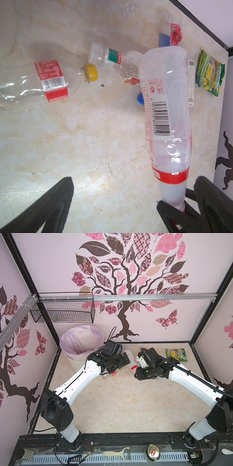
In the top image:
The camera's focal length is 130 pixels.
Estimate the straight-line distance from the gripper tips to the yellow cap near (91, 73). about 20.5 cm
